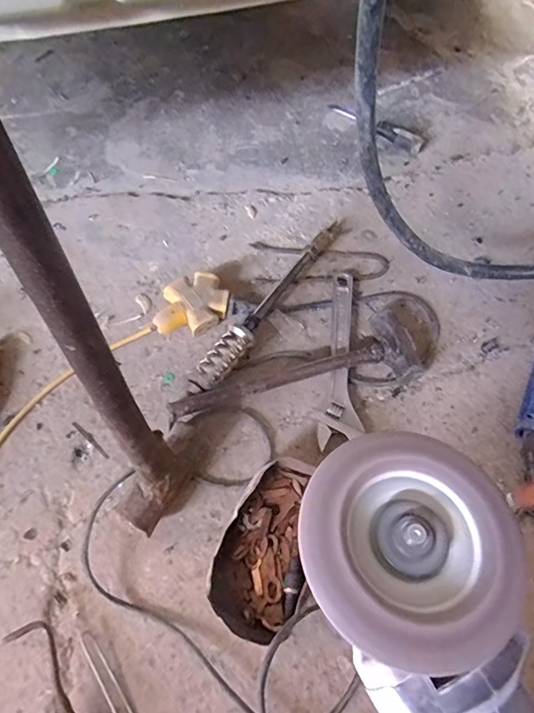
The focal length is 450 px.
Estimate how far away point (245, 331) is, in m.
0.654
